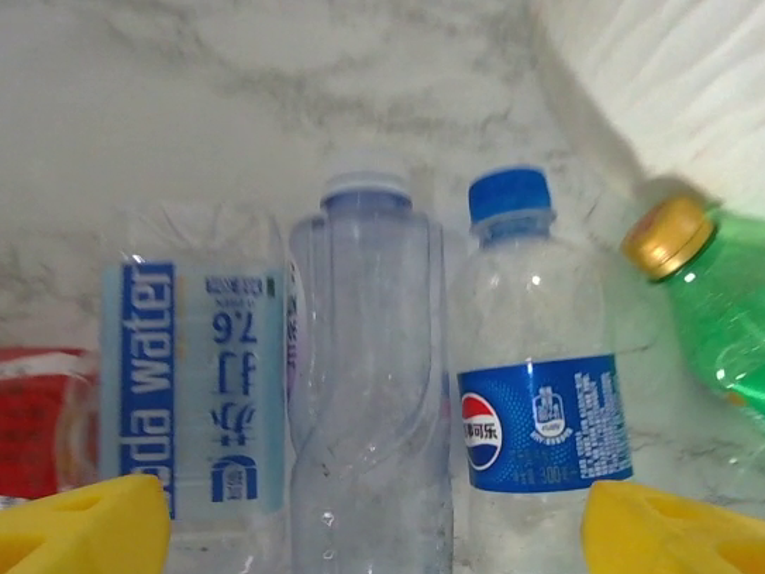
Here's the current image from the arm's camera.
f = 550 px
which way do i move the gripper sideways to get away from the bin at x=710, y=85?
left

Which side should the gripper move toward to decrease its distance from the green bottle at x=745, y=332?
right

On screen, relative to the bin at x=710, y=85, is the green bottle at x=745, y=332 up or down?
down

